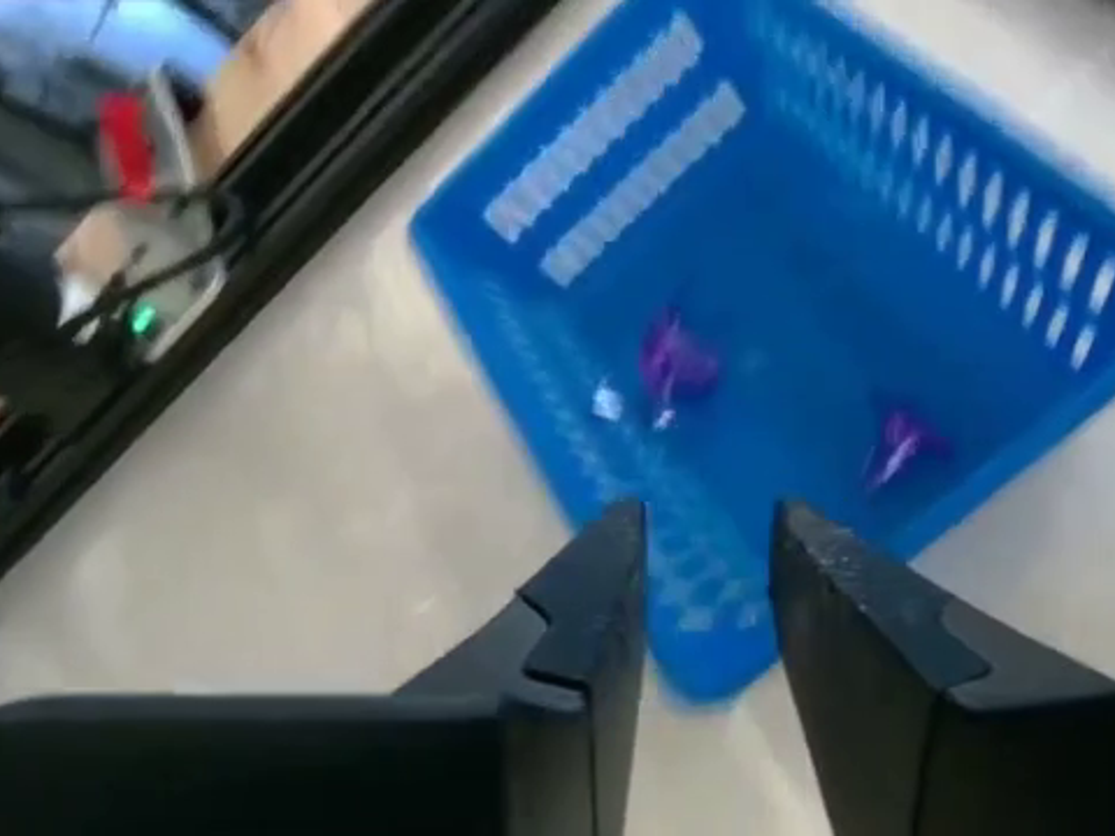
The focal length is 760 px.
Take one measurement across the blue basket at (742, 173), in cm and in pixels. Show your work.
Real span ≈ 11.3 cm
Edge pixels: (539, 461), (980, 112)
Span in pixels = sqrt((980 - 539)^2 + (461 - 112)^2) = 562 px
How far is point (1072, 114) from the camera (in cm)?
19.2
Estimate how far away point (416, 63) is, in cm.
30.3
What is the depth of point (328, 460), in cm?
28.3
